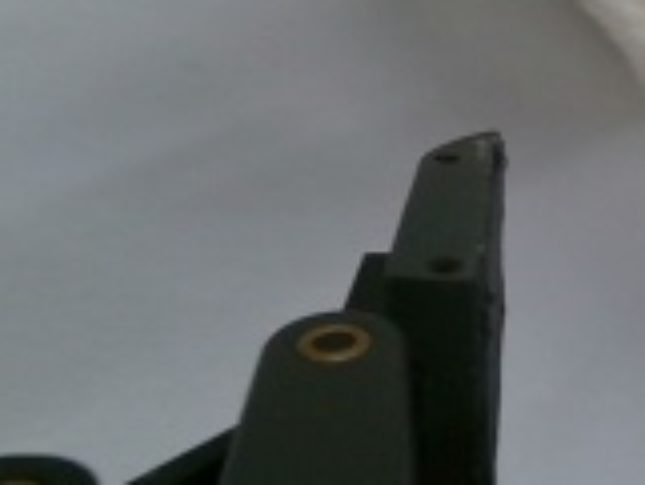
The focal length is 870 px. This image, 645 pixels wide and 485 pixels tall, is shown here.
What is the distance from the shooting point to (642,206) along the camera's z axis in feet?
0.776

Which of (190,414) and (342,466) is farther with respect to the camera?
(190,414)

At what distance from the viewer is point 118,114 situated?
0.719 feet

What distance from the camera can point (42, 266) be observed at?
203 mm

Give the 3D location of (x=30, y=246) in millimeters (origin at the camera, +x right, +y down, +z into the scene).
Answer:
(-60, 0, 204)

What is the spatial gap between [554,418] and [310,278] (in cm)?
6.8

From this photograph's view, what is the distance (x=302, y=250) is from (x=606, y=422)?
0.086 m

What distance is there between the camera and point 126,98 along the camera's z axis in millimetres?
221

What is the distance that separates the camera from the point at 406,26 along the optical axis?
24.6 cm

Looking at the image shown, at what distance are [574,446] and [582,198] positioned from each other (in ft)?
0.225

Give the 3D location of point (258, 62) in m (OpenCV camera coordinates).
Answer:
(-0.016, -0.047, 0.232)

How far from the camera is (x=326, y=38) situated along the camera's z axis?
239mm

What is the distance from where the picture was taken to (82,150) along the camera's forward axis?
21.4cm

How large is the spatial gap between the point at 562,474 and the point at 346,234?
7.8 cm

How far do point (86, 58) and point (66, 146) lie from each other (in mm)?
24

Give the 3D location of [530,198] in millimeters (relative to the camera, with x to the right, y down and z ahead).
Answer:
(56, -12, 231)

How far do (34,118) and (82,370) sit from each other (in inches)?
2.36

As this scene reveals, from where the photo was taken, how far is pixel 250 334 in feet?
0.670

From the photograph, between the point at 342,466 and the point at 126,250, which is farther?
the point at 126,250

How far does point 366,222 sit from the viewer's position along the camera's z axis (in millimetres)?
218
